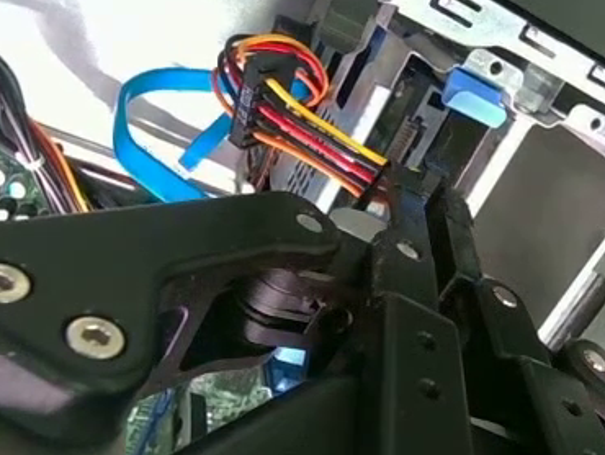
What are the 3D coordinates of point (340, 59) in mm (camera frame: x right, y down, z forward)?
(14, -57, 224)

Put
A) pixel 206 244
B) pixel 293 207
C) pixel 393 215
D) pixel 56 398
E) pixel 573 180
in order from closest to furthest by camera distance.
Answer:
pixel 56 398 → pixel 206 244 → pixel 293 207 → pixel 393 215 → pixel 573 180

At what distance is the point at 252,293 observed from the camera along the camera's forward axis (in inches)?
4.49

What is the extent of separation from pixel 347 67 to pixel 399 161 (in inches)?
1.94

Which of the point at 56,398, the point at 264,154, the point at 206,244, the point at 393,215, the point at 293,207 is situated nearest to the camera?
the point at 56,398

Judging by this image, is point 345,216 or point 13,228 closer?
point 13,228

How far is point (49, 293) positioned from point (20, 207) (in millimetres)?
259

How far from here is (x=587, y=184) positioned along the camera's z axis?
21.6 cm

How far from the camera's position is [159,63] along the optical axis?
0.312 metres

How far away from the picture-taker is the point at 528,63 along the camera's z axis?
0.541 feet

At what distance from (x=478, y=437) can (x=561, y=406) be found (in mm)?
13

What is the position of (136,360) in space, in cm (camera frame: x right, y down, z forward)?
(-1.8, 1.5, 7.5)

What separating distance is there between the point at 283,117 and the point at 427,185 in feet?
0.131

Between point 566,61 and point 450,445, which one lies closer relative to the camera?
point 450,445

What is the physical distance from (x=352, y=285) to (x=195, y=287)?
0.033 m

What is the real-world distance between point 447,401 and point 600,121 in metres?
0.124

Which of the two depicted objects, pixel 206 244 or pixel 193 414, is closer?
pixel 206 244

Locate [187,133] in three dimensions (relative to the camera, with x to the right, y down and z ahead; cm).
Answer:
(-5.6, -4.6, 32.8)

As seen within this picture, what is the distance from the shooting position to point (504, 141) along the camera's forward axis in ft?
0.585

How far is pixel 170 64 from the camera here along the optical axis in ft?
1.025

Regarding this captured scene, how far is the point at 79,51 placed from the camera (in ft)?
1.002

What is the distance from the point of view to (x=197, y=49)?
31.1cm

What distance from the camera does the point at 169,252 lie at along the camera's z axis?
9.2 cm
